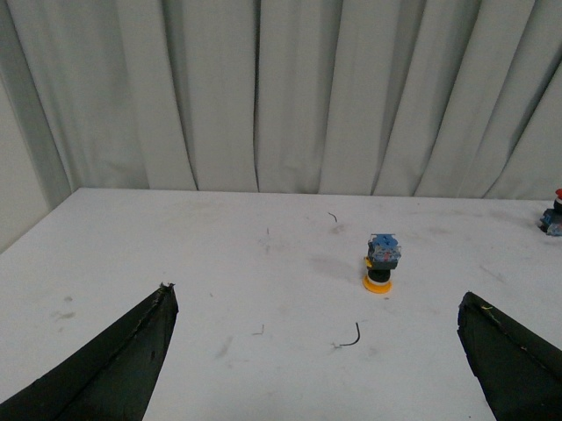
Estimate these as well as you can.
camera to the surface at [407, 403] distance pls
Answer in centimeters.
33.7 cm
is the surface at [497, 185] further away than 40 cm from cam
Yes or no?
Yes
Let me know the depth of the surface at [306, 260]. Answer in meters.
0.525 m
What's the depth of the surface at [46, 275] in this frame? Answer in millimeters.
483 mm
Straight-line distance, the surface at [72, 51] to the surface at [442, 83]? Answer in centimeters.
59.3 cm
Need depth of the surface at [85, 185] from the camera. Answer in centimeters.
70.6 cm
